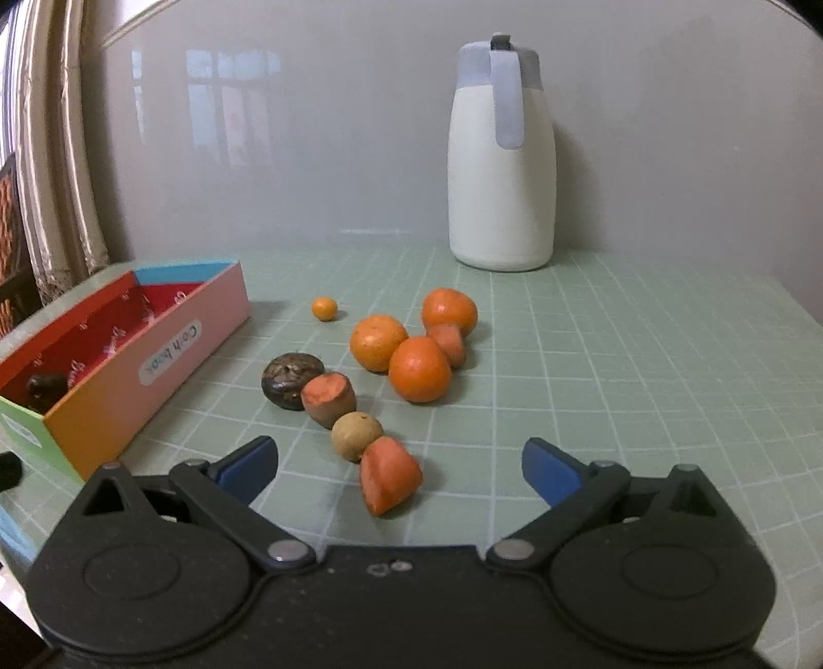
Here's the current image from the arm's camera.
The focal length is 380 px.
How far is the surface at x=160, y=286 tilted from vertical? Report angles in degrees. 5
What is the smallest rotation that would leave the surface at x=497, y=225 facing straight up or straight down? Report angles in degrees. 90
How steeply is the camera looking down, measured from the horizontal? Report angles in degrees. 30
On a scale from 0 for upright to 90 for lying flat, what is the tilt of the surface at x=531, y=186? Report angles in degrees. 0
